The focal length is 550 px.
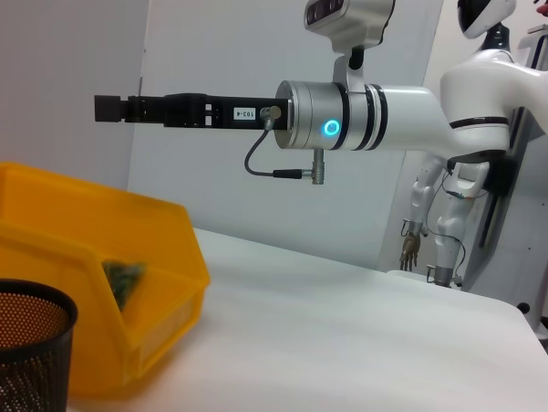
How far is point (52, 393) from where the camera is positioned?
29.0 centimetres

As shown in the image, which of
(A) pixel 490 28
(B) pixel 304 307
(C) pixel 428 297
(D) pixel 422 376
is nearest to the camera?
(D) pixel 422 376

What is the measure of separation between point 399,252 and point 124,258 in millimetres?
2302

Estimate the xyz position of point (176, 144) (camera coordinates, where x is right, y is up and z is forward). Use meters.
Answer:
(-0.149, 0.093, 0.847)

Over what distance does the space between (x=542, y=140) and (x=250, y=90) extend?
147.5 cm

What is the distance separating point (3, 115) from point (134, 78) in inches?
11.43

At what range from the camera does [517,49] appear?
2.047 m

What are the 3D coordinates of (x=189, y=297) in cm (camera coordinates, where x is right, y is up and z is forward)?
(-7.0, -7.5, 45.7)

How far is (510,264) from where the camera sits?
2048mm

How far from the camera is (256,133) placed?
0.822 m

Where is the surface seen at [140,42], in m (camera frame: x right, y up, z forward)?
(-0.194, 0.238, 0.814)

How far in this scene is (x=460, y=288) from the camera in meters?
2.123

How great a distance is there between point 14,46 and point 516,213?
1.839m

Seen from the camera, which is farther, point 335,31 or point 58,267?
point 335,31

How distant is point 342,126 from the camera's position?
1.659 ft

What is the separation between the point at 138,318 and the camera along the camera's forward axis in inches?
19.68

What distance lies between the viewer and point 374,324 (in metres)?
0.622

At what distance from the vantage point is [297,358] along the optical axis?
0.516 meters

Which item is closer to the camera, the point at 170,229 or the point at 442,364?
the point at 170,229

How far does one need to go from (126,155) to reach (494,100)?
1.723 ft

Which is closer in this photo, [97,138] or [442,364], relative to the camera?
[442,364]

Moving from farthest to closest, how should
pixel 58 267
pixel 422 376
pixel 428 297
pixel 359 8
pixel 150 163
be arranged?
1. pixel 150 163
2. pixel 428 297
3. pixel 422 376
4. pixel 359 8
5. pixel 58 267

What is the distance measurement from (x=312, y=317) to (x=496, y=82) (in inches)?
12.37
